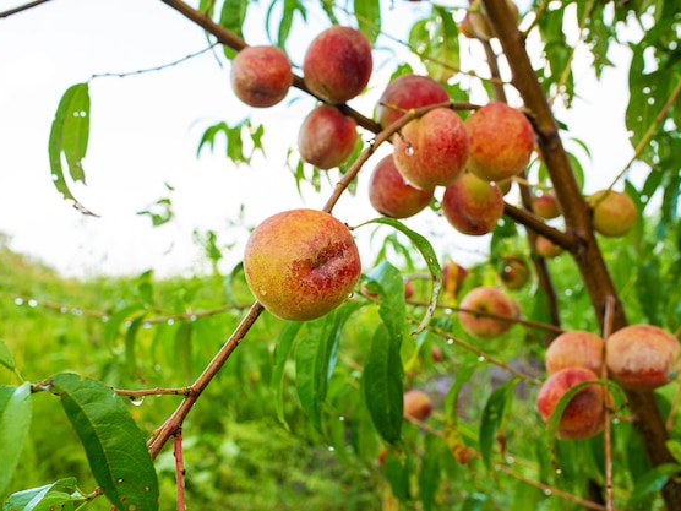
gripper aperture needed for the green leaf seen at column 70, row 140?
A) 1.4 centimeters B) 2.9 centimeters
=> B
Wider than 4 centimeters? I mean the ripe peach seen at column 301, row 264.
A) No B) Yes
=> B
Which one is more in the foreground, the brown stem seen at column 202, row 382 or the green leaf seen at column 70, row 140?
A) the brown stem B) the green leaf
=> A
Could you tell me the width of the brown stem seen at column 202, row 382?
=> 0.7 centimeters
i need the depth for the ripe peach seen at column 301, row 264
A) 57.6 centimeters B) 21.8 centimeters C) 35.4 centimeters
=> A
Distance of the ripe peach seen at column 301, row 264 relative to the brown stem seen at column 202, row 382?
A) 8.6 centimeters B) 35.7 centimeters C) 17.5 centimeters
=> A
